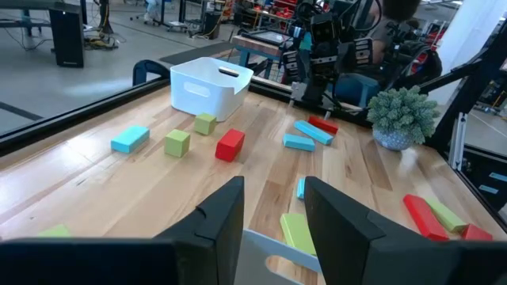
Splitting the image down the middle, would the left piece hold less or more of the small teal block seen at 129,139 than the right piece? more
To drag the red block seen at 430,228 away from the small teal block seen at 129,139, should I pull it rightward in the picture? yes
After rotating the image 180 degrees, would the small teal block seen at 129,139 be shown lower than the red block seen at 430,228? yes
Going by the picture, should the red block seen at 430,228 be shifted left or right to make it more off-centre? right
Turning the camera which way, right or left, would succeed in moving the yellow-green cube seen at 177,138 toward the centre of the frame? left
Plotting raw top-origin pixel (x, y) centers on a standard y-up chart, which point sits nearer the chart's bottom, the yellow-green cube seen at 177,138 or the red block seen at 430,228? the yellow-green cube
